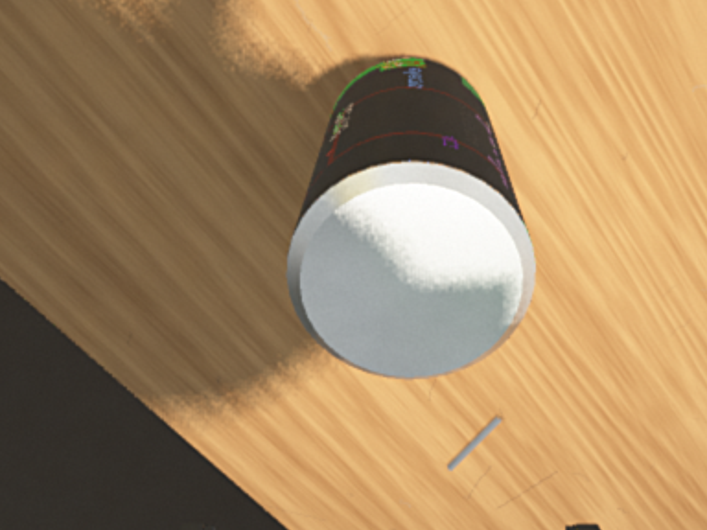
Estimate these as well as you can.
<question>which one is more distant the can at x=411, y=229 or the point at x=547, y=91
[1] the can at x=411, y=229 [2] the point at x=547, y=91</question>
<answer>[2]</answer>
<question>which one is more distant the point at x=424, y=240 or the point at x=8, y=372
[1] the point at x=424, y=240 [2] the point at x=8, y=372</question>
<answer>[2]</answer>
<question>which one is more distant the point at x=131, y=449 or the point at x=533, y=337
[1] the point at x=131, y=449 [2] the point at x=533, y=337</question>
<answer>[1]</answer>
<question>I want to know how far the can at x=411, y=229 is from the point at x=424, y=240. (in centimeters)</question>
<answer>0.4 cm</answer>
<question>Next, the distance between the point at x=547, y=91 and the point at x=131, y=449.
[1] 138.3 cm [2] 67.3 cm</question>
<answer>[2]</answer>
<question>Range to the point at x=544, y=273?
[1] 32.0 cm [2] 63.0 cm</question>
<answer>[1]</answer>
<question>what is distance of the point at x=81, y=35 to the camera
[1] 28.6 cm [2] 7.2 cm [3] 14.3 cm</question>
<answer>[1]</answer>
